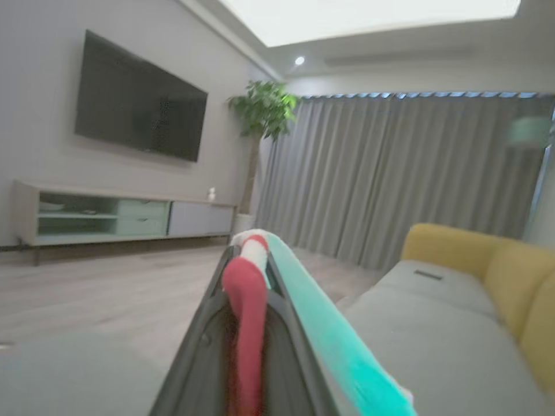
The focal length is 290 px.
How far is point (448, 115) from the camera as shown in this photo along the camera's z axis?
336.9cm

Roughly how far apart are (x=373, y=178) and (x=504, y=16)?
1832 mm

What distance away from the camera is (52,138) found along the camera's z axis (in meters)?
1.875

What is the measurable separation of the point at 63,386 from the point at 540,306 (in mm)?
1537

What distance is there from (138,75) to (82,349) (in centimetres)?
238.0

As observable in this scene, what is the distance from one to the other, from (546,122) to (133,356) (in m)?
3.311

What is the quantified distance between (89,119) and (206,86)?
1.360 metres

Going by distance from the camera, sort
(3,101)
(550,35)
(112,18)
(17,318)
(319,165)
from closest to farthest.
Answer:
(17,318) < (3,101) < (112,18) < (550,35) < (319,165)

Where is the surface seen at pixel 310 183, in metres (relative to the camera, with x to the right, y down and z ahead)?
(0.450, -0.333, 4.073)

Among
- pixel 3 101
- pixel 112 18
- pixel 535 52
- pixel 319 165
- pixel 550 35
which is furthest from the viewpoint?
pixel 319 165

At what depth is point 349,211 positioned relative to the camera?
3799mm

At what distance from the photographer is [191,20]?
2712mm

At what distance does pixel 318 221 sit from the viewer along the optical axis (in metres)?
3.988

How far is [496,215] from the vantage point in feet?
10.199

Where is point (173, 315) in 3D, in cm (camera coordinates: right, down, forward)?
(-54.1, 56.4, 140.1)

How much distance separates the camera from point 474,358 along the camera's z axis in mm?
798

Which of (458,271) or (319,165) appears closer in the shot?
(458,271)

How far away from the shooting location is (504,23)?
2648 mm

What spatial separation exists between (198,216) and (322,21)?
2.119 meters

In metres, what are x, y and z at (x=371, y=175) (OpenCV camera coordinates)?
(1.144, -0.386, 3.707)

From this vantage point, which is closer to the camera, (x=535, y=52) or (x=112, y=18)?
(x=112, y=18)

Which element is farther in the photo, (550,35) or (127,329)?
(550,35)

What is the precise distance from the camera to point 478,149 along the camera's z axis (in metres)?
3.220
